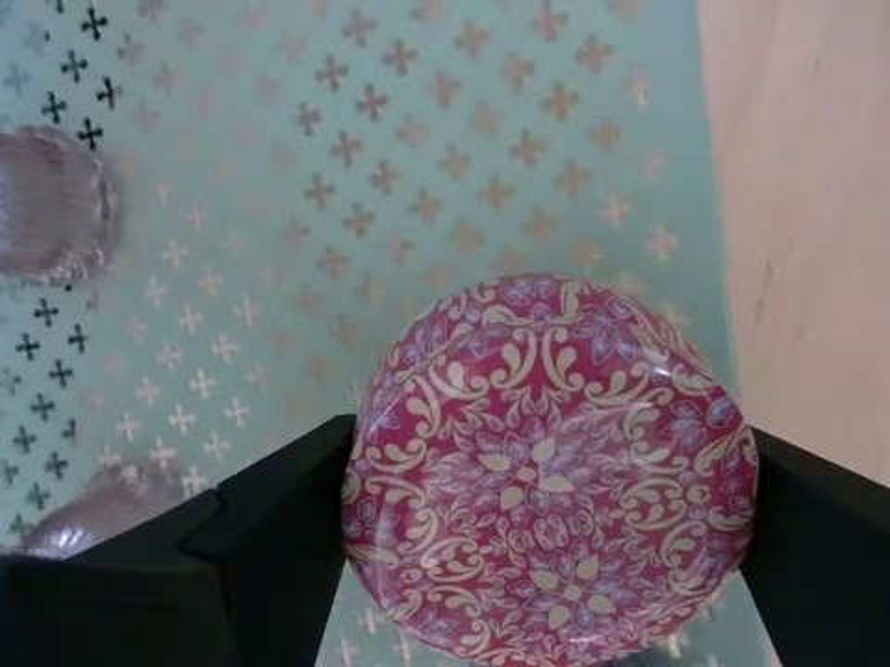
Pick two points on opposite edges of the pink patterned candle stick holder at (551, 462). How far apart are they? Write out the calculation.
Physical size ~ 5.7 cm
Edge pixels: (345, 470), (757, 470)
Apparent size = 757 - 345 = 412 px
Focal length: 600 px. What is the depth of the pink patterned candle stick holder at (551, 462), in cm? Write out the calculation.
Distance from the camera = focal length * physical size / apparent size = 600 * 5.7 / 412 = 8.3 cm
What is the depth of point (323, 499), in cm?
8.5
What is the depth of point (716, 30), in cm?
24.2
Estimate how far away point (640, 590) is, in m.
0.09
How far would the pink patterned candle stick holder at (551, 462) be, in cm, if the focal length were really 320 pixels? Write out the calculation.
Distance from the camera = focal length * physical size / apparent size = 320 * 5.7 / 412 = 4.4 cm
